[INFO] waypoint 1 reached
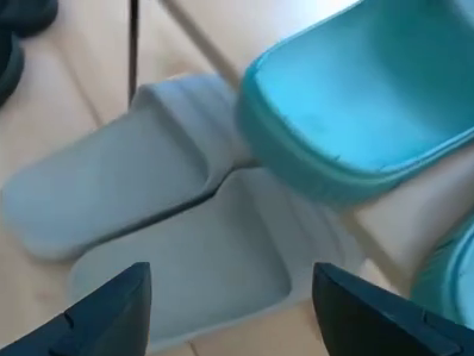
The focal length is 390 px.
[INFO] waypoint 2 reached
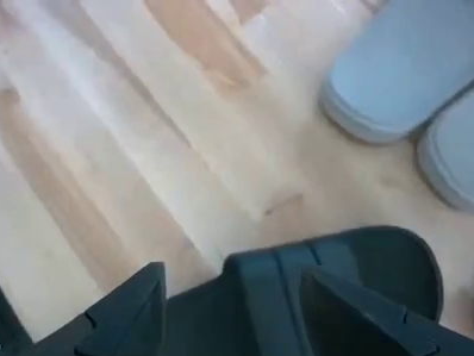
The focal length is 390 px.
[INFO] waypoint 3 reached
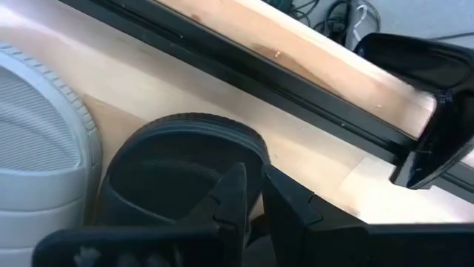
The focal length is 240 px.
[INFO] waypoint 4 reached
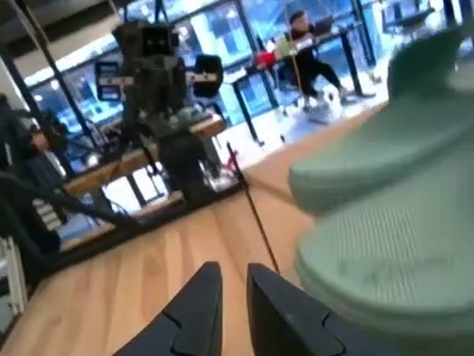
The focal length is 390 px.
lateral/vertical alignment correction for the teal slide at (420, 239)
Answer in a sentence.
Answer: Before approaching the teal slide at (420, 239), the arm must first move 6.0 cm right and 0.4 cm up.
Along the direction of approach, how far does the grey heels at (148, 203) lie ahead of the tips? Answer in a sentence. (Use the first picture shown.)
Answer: The gripper's remaining advance to be level with the grey heels at (148, 203) is 17.3 cm.
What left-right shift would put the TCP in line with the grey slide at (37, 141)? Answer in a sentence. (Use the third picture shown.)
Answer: To line the gripper up with the grey slide at (37, 141), it needs to move 14.6 cm left.
